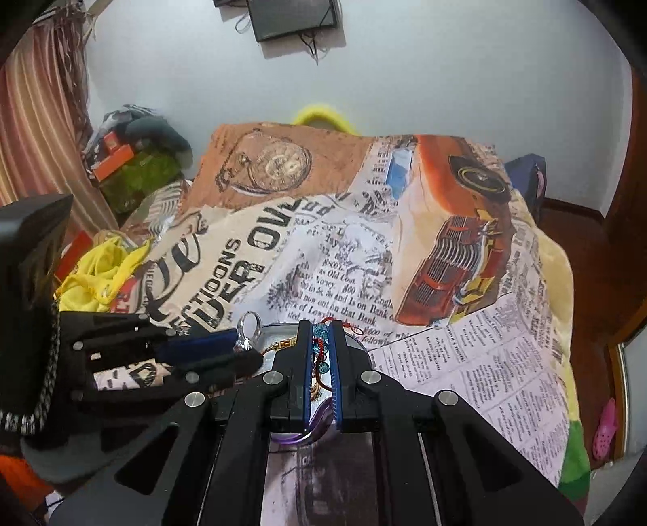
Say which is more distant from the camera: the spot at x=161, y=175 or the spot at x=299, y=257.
spot at x=161, y=175
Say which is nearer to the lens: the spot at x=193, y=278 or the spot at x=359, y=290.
spot at x=359, y=290
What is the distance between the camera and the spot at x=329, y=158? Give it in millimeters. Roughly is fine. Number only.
511
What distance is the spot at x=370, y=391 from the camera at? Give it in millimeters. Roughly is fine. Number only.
75
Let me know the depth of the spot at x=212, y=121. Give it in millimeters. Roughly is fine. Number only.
1223
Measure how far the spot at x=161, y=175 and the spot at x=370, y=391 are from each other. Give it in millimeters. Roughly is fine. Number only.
1735
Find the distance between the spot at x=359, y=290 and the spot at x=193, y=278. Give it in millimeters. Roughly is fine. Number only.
200
